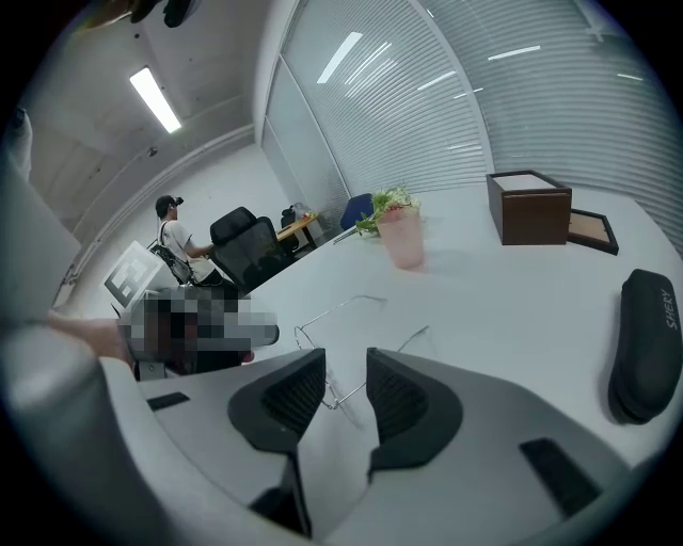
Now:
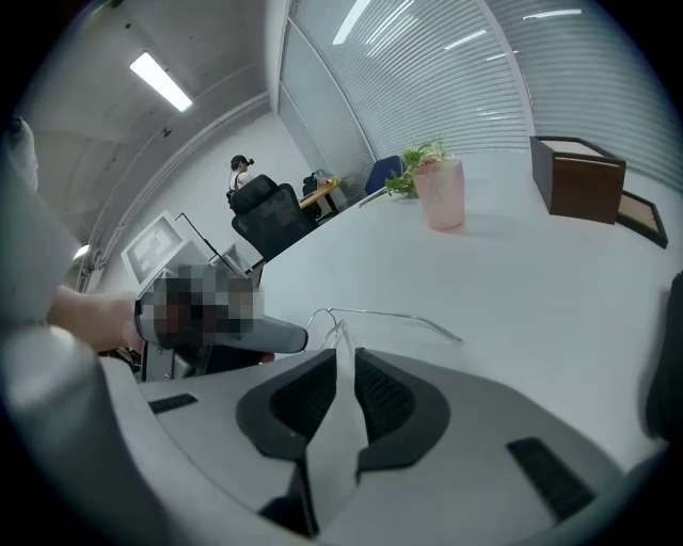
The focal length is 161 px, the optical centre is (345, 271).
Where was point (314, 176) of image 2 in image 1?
[292, 209]
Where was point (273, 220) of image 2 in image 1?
[251, 252]
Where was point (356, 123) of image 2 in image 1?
[333, 161]
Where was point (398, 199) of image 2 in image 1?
[368, 238]
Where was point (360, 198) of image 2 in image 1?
[334, 234]
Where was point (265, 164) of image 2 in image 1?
[246, 195]
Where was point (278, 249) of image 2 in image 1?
[254, 282]
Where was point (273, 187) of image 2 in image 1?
[252, 219]
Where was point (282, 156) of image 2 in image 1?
[262, 187]
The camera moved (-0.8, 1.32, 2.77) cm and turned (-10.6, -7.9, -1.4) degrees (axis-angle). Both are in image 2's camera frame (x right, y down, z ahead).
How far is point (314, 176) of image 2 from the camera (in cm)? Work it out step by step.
Match in image 1: (292, 209)
Lens distortion: too large to triangulate
Estimated depth ≈ 253.1 cm
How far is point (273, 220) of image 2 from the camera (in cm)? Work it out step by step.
Match in image 1: (251, 252)
Lens distortion: too large to triangulate
Estimated depth ≈ 106.8 cm
